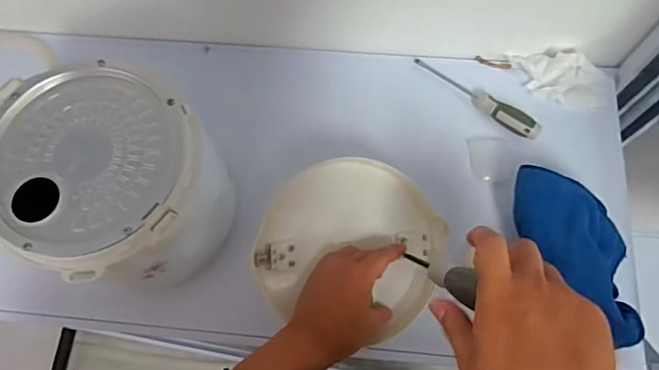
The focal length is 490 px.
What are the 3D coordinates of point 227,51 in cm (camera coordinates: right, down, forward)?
(-14.8, -19.3, 70.6)

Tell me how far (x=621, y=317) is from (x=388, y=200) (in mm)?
267

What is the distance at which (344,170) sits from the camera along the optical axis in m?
0.550

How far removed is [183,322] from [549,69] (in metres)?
0.612

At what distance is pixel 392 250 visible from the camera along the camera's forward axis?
0.526m

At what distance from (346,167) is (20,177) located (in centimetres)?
31.6

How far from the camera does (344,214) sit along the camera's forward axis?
555 mm

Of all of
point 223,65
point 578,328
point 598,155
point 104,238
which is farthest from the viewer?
point 223,65

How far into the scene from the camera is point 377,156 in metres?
0.647

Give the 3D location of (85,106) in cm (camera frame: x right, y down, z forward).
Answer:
(-22.8, -7.3, 45.8)

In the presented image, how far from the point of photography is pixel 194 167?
445 millimetres

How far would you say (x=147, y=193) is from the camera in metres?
0.425

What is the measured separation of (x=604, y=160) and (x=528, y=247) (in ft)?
1.095

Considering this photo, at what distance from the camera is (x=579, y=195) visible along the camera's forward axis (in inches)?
21.61

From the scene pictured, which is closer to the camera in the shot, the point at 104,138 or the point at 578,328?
the point at 578,328

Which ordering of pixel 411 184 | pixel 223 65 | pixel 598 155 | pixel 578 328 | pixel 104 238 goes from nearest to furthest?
pixel 578 328 → pixel 104 238 → pixel 411 184 → pixel 598 155 → pixel 223 65

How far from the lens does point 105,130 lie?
0.448 metres

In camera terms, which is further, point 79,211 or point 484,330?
point 79,211

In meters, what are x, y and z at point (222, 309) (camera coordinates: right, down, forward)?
(-0.159, 0.186, 0.728)

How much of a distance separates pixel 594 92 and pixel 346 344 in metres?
0.471

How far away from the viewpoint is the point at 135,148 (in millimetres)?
443

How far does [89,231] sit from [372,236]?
0.962 feet

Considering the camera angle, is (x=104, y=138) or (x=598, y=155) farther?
(x=598, y=155)
